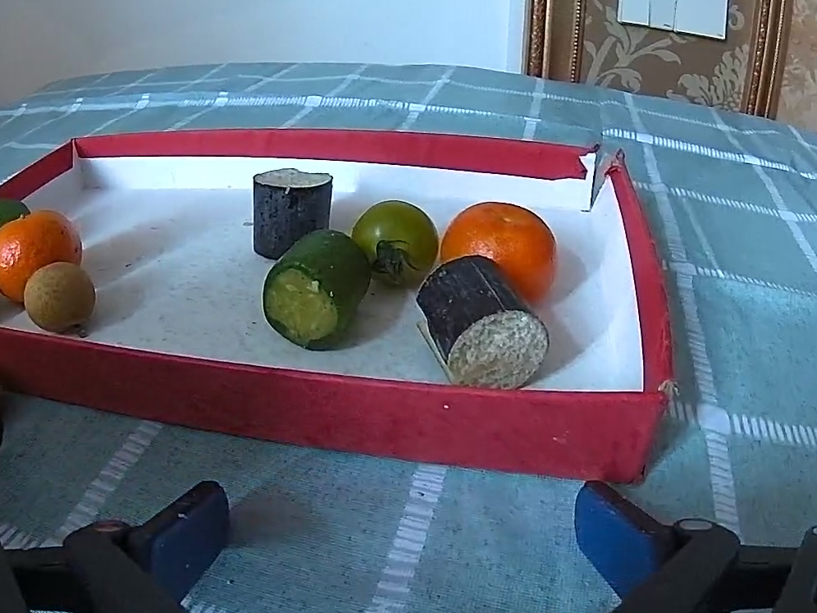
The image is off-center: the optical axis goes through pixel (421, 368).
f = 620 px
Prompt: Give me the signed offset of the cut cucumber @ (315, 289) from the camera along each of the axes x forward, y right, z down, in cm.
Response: [20.4, -2.9, -1.9]

